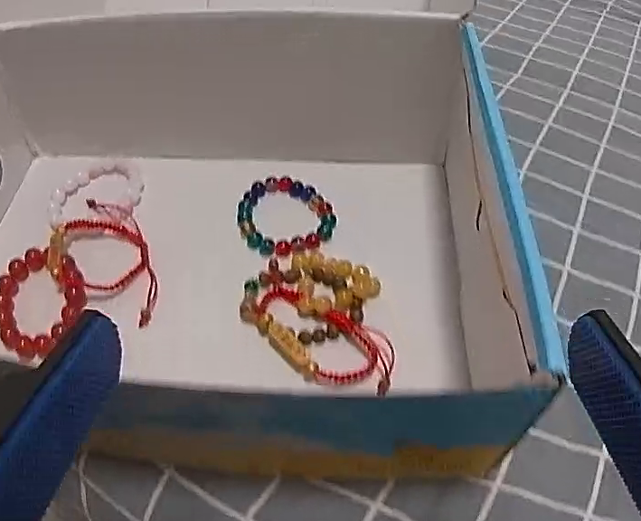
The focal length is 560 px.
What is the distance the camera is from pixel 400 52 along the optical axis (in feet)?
1.04

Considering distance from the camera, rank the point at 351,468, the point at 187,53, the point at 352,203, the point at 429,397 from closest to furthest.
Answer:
1. the point at 429,397
2. the point at 351,468
3. the point at 187,53
4. the point at 352,203

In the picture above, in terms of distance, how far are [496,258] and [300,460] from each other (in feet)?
0.40

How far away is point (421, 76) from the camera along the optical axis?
0.33 m

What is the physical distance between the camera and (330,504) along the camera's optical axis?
9.75 inches

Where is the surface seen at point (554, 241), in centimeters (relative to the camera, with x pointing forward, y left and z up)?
(34.0, -15.2, 0.9)

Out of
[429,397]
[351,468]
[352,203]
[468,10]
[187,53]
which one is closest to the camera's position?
[429,397]

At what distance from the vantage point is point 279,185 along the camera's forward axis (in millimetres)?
371

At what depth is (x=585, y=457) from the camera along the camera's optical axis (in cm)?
25.3

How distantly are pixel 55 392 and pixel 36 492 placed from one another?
18mm

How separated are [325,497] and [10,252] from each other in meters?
0.26

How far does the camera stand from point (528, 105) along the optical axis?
440mm

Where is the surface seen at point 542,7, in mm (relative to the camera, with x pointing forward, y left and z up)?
(581, -269, 297)

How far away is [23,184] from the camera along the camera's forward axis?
0.39m

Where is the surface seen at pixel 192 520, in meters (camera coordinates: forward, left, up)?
(0.251, 0.064, -0.131)

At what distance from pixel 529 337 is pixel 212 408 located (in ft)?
0.36

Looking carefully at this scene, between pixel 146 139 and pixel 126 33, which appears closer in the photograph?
pixel 126 33

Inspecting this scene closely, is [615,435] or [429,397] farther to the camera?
[429,397]

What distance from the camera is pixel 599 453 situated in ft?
0.83

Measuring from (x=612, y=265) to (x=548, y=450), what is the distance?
0.14 metres

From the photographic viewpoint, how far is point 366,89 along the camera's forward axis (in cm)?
34.0

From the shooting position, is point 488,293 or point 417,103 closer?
point 488,293

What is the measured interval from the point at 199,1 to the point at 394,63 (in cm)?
28.6
